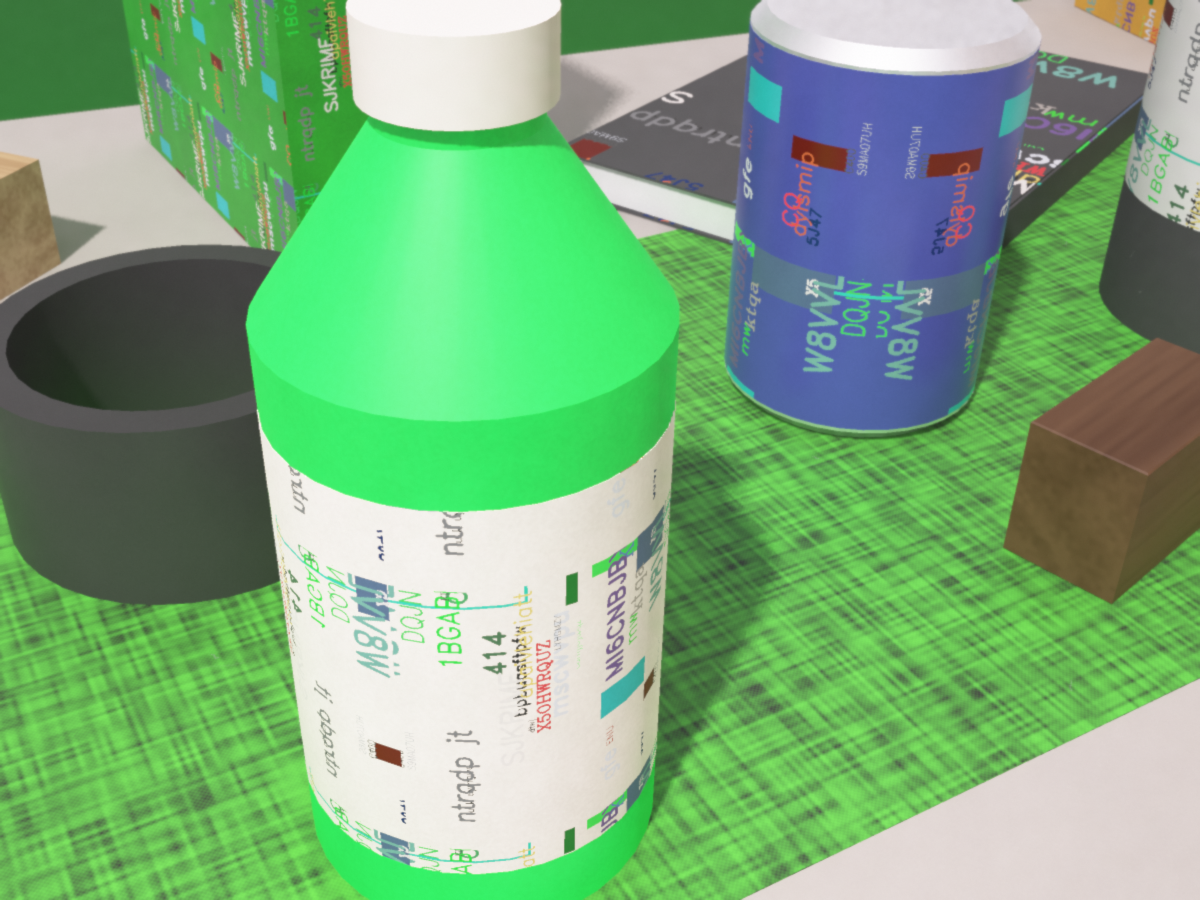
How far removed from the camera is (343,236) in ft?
0.666

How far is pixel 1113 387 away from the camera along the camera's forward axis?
1.142 ft

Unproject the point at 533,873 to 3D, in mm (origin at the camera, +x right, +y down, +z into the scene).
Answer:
(-12, 75, 253)

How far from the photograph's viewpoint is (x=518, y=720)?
23.1 centimetres

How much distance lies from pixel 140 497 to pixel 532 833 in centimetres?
12.6

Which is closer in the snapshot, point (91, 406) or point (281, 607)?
point (281, 607)

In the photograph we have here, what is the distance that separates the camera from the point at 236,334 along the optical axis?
15.26 inches

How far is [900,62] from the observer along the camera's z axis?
1.102ft

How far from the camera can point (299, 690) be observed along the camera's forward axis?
0.824 feet

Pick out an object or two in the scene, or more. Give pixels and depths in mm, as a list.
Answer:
- can [873, 205]: 355 mm
- bottle [469, 473]: 202 mm

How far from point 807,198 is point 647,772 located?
0.162 metres

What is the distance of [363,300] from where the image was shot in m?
0.200

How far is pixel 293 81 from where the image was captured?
418 millimetres

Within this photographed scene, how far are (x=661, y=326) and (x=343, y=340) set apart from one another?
0.048 m

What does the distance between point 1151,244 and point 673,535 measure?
19.1 cm

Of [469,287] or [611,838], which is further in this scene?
[611,838]

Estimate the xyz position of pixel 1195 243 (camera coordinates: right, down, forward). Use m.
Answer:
(0.178, -0.062, 0.423)
